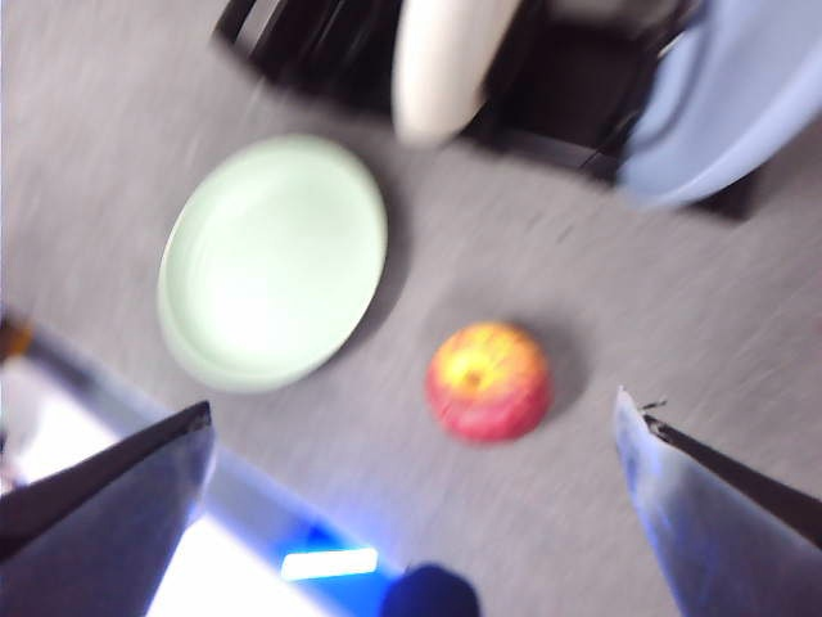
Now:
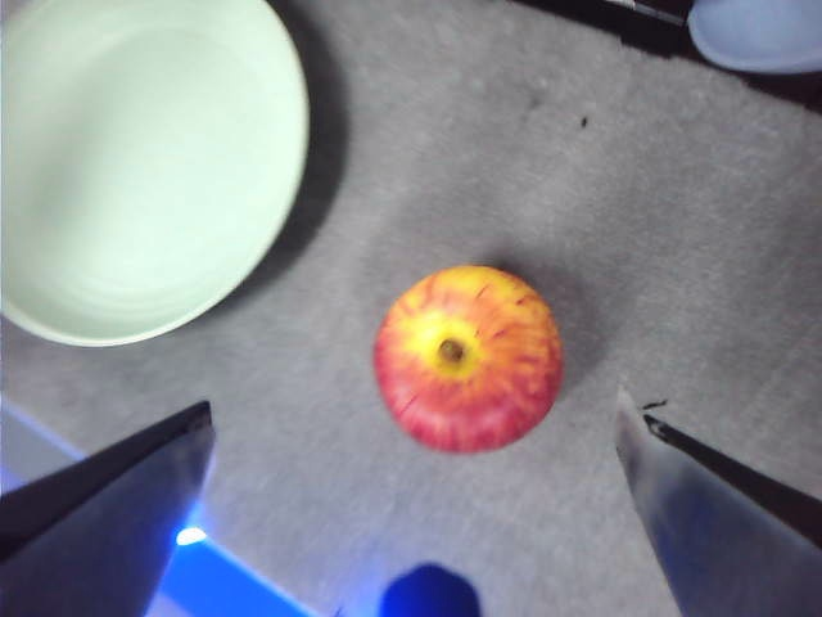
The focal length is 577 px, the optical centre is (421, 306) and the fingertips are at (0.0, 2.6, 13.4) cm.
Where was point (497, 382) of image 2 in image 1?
[503, 390]
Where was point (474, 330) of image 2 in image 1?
[488, 360]
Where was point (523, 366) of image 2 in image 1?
[518, 380]
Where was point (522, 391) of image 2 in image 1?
[518, 395]
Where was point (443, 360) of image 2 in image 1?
[470, 379]
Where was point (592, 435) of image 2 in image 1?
[582, 439]
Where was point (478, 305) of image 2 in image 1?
[490, 343]
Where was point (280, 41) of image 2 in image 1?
[369, 189]
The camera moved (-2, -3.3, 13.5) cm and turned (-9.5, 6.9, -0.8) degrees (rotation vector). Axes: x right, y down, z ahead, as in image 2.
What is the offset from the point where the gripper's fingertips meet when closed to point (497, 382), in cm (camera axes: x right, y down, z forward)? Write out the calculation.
Match in image 1: (503, 390)
Lens distortion: small
Without the rotation = (503, 390) rotated by (9.5, -6.9, 0.8) degrees = (432, 294)
Parallax in y = 294 − 382 = -88 px
Pixels from centre = 294 − 306 = -12 px
Depth = (focal length × move down − pixels from centre × move ahead) / parallax = (577 × (-3.3) − (-12) × 13.5) / (-88) = (-1904.1 − (-162)) / (-88) = -1742.1 / (-88) = 19.8 cm
Right of the camera = (x − centre x) × depth / focal length = (497 − 421) × 19.8 / 577 = 2.6 cm
Down from the camera = (y − centre y) × depth / focal length = (382 − 306) × 19.8 / 577 = 2.6 cm
From the fingertips = (right, down, depth) − fingertips = (2.6, 2.6, 19.8) − (0.0, 2.6, 13.4) = (2.6, 0.0, 6.4) cm
Between the fingers? no
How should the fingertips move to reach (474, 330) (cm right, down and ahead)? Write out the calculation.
Match in image 1: (488, 360)
Lens distortion: small
Without the rotation = (488, 360) rotated by (9.5, -6.9, 0.8) degrees = (418, 264)
Parallax in y = 264 − 330 = -66 px
Pixels from centre = 264 − 306 = -42 px
Depth = (focal length × move down − pixels from centre × move ahead) / parallax = (577 × (-3.3) − (-42) × 13.5) / (-66) = (-1904.1 − (-567)) / (-66) = -1337.1 / (-66) = 20.3 cm
Right of the camera = (x − centre x) × depth / focal length = (474 − 421) × 20.3 / 577 = 1.9 cm
Down from the camera = (y − centre y) × depth / focal length = (330 − 306) × 20.3 / 577 = 0.8 cm
From the fingertips = (right, down, depth) − fingertips = (1.9, 0.8, 20.3) − (0.0, 2.6, 13.4) = (1.9, -1.8, 6.9) cm
Between the fingers? no
